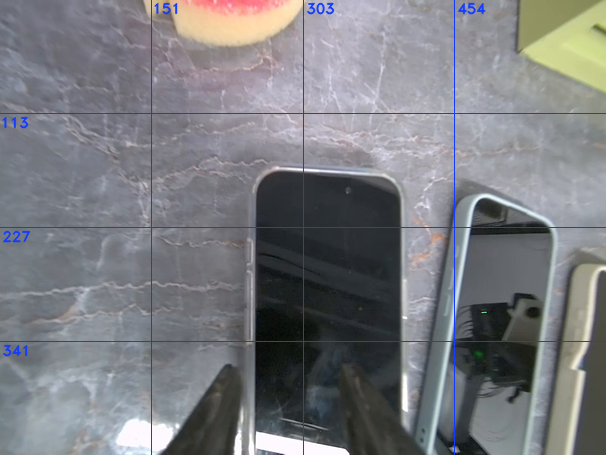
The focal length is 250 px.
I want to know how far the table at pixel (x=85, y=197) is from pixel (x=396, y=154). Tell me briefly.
approx 15 centimetres
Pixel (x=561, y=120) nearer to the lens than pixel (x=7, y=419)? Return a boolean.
False
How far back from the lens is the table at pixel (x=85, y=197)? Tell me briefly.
9 centimetres, roughly.
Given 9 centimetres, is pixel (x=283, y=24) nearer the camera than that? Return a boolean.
False
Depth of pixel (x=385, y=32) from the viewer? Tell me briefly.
The depth is 14 centimetres.
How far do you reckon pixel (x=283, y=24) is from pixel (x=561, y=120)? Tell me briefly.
About 21 centimetres apart.
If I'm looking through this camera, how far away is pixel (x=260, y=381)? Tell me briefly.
Its depth is about 11 centimetres.
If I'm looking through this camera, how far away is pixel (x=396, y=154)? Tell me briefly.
Close to 14 centimetres.
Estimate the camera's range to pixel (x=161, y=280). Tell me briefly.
About 10 centimetres from the camera.
